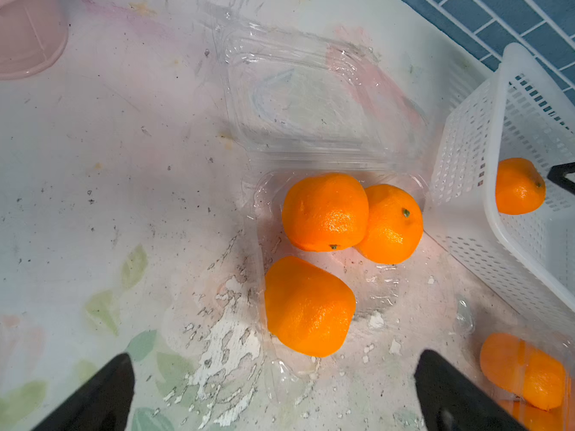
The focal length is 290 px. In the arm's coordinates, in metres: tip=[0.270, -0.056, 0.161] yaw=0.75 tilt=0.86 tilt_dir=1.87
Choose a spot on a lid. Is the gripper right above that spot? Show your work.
Lid: pixel (317, 106)
Spot straight below the gripper: (186, 312)
Offset right in the picture ~ 0.130 m
Offset up in the picture ~ 0.203 m
Picture right, in the arm's axes = (cos(yaw), sin(yaw)) = (cos(0.75), sin(0.75)) = (0.732, 0.682)
Picture up, in the arm's axes = (-sin(yaw), cos(yaw)) = (-0.682, 0.732)
Move = offset right * picture right + offset up * picture up = 0.130 * (0.732, 0.682) + 0.203 * (-0.682, 0.732) = (-0.043, 0.237) m
New position = tip + move = (0.270, -0.056) + (-0.043, 0.237) = (0.227, 0.181) m
Distance to move = sqrt((-0.043)**2 + 0.237**2) = 0.241 m
Lined up (within 0.02 m)? 0.241 >= 0.02, so no
